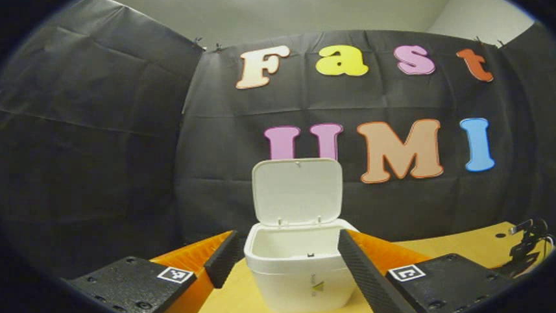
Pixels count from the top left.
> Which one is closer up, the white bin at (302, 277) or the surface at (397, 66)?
The white bin at (302, 277).
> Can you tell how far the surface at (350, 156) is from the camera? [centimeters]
77.0cm.
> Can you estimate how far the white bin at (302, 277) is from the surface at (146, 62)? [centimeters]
111.7cm.
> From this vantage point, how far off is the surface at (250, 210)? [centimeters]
85.0cm.
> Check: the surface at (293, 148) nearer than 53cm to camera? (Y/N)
N.
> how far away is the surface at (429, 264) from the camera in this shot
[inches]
2.5in.
